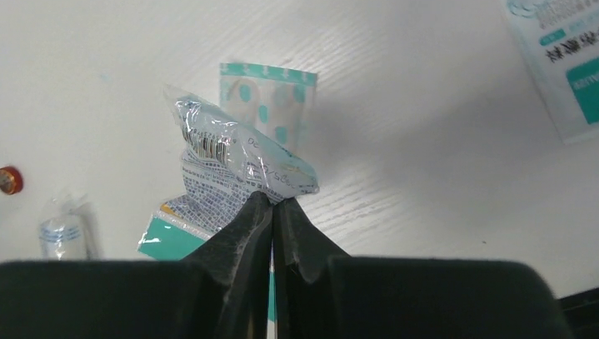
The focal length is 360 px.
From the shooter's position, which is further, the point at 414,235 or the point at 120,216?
the point at 120,216

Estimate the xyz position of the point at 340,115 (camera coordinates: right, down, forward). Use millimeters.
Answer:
(26, -35, 231)

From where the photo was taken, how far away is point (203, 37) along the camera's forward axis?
0.239 m

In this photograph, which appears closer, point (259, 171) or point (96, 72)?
point (259, 171)

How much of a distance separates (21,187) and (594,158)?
43.1 centimetres

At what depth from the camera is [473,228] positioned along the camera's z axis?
23.0 cm

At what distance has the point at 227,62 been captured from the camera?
9.41 inches

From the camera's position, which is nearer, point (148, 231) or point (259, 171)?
point (259, 171)

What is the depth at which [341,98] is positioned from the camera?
22.8 cm

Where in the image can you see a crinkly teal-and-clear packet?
(241,165)

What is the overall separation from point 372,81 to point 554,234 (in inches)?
5.51

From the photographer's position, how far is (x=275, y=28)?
8.91 inches

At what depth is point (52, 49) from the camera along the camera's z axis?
27.0cm

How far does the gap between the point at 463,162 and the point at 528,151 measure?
0.034m

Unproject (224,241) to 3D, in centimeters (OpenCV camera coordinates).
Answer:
(-1.9, 1.9, 9.2)

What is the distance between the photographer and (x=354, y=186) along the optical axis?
0.789 ft

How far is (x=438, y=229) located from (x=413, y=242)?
0.018 meters

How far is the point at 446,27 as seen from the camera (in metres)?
0.204
